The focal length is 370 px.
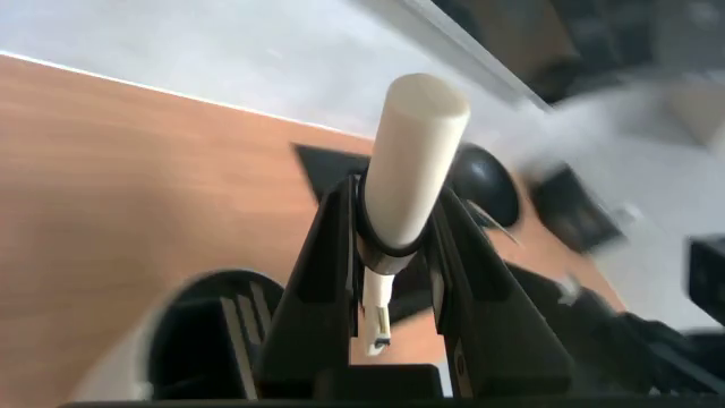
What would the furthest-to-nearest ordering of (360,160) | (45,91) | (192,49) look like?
(360,160), (192,49), (45,91)

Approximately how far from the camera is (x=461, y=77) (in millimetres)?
878

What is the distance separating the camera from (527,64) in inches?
34.06

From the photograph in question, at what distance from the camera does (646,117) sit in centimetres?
165.1

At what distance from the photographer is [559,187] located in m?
1.578

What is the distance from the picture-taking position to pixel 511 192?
3.608 feet

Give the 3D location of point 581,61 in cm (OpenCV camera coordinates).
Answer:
(50.6, -34.0, 84.9)

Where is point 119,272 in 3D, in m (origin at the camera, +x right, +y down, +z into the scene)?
(-0.268, 0.070, 0.399)

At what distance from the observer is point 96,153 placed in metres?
0.444

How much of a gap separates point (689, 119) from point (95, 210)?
1945 mm

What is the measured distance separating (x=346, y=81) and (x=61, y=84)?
0.474 m

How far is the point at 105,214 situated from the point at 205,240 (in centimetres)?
11.9

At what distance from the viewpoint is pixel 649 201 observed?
1627 mm

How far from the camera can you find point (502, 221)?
41.38 inches

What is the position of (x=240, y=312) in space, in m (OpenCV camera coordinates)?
(-0.091, 0.077, 0.271)

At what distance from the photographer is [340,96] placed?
795 millimetres

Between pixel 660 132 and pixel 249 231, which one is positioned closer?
pixel 249 231

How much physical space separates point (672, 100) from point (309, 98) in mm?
1553

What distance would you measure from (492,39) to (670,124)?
4.446 ft

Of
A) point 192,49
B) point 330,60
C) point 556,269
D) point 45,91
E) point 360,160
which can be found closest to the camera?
point 45,91

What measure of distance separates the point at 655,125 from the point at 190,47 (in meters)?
1.899

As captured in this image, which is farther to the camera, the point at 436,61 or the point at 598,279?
the point at 598,279

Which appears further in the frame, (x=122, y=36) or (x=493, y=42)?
(x=493, y=42)
